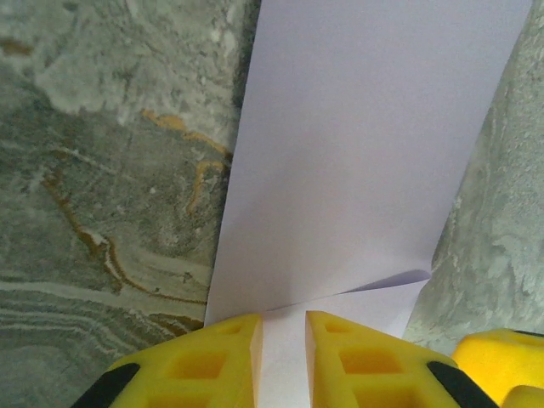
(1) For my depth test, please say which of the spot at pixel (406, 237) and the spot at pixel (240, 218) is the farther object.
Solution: The spot at pixel (406, 237)
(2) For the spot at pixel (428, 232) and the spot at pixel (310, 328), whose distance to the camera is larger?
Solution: The spot at pixel (428, 232)
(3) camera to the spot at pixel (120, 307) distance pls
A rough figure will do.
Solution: 68 mm
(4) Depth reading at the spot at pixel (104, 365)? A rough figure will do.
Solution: 71 mm
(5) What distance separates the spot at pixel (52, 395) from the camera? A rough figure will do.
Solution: 67 mm
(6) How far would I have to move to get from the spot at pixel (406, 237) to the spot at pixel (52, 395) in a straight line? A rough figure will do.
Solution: 109 mm
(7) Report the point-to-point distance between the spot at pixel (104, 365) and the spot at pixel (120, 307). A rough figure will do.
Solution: 15 mm
